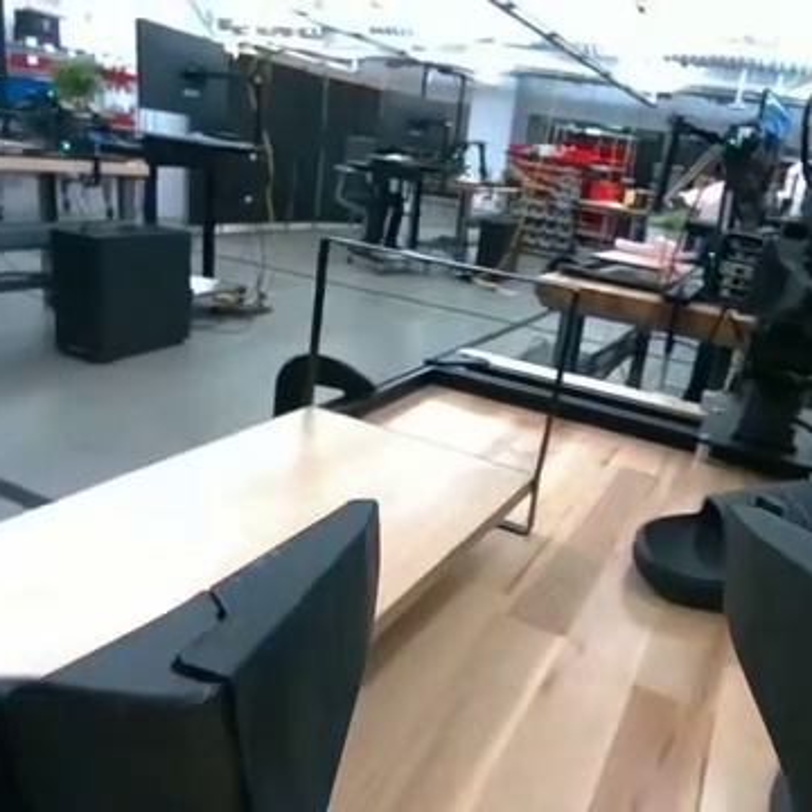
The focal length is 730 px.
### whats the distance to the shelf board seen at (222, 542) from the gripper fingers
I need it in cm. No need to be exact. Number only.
34

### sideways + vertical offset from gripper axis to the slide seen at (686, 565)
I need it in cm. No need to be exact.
12 to the right, 21 down

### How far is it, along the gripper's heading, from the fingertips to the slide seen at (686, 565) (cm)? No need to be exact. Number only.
33

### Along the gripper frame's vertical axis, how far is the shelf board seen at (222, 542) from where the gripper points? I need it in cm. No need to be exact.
15 down

